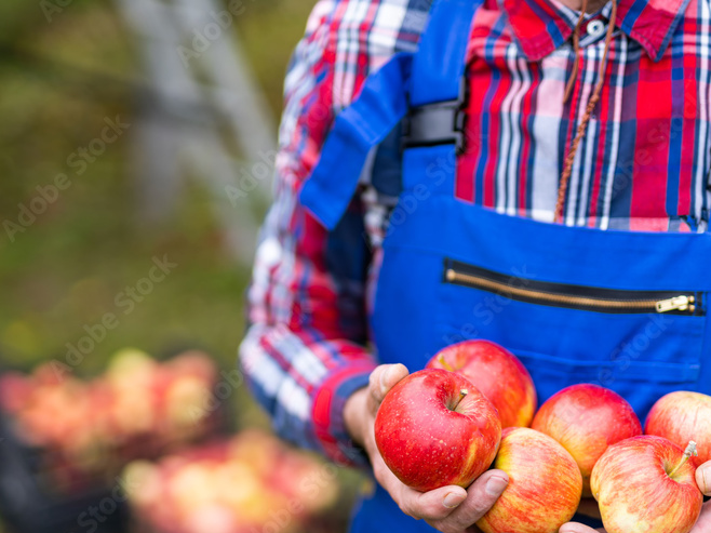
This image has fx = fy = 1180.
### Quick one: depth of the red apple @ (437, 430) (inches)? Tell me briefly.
About 28.3 inches.

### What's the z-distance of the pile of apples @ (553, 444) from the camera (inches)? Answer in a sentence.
It's roughly 29.5 inches from the lens.

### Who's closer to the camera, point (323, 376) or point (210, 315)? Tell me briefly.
Looks like point (323, 376).

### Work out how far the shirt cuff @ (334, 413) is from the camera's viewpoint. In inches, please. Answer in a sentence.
It's 34.0 inches away.

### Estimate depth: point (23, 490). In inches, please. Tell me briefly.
Looks like 65.2 inches.

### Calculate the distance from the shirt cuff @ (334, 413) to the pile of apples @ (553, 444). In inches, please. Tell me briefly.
7.2 inches

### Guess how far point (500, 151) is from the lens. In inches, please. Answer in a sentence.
Point (500, 151) sits about 30.5 inches away.

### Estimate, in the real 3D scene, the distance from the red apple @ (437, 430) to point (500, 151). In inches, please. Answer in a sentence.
That's roughly 7.7 inches.

